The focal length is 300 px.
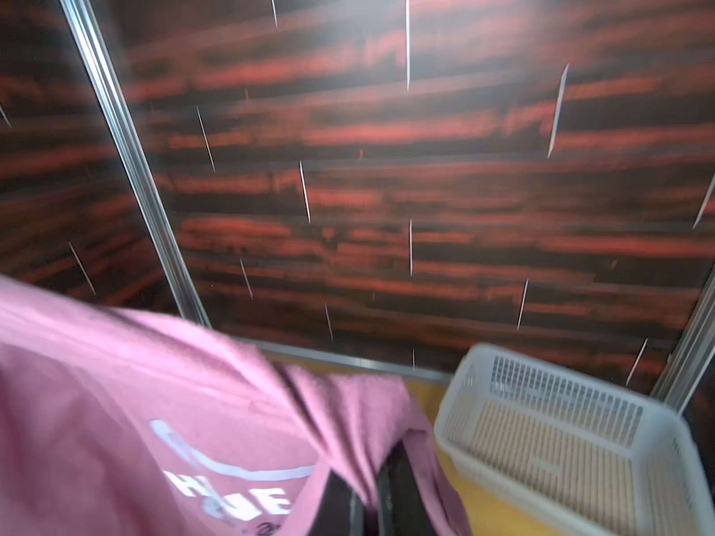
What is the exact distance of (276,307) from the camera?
31.94 inches

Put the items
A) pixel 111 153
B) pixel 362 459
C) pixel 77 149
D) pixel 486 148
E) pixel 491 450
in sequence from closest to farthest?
pixel 362 459
pixel 486 148
pixel 491 450
pixel 77 149
pixel 111 153

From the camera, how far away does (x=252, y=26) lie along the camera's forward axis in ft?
1.664

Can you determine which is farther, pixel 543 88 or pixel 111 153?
pixel 111 153

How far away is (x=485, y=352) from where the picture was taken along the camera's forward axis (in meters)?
0.650

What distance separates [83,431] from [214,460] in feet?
0.289

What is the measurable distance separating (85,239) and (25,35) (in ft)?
1.145

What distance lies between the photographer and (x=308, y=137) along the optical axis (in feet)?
1.852

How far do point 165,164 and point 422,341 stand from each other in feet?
2.362

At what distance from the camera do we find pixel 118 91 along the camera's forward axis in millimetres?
645

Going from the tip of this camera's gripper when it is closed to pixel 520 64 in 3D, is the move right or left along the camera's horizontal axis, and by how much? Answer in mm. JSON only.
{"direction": "right", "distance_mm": 227}

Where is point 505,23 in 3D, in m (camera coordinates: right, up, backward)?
(0.200, 0.308, -0.403)

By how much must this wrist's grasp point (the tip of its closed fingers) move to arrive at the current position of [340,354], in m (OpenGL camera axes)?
(-0.046, -0.171, -0.730)

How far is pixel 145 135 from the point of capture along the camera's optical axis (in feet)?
2.232

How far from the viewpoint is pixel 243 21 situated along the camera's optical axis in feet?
1.666

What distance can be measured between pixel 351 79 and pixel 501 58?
0.226 m

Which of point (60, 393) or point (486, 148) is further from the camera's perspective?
point (486, 148)

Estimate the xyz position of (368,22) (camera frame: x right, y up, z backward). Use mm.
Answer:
(16, 347, -453)

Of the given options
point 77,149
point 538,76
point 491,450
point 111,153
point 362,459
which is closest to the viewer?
point 362,459

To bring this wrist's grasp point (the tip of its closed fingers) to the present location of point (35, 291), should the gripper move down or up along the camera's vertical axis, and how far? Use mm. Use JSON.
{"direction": "up", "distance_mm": 41}

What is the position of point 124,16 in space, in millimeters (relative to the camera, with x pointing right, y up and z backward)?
(-445, 447, -569)

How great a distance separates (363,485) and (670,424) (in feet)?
2.275

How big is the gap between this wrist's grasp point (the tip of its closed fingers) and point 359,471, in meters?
0.025

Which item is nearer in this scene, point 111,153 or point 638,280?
point 638,280

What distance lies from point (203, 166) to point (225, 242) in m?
0.175

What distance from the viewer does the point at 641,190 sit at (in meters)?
0.442

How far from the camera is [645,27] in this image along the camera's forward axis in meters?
0.364
